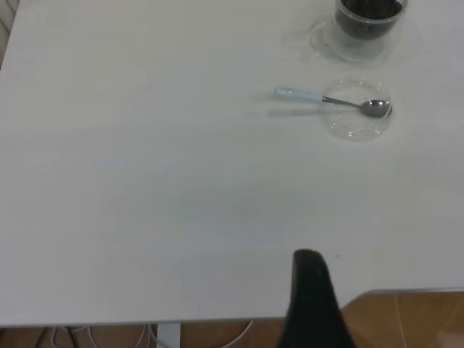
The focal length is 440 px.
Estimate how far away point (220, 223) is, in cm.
49.0
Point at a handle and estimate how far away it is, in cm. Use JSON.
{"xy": [284, 92], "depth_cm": 55.6}
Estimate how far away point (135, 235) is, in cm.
48.6
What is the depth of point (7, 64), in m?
0.591
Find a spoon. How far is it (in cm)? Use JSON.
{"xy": [375, 109], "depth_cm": 54.5}
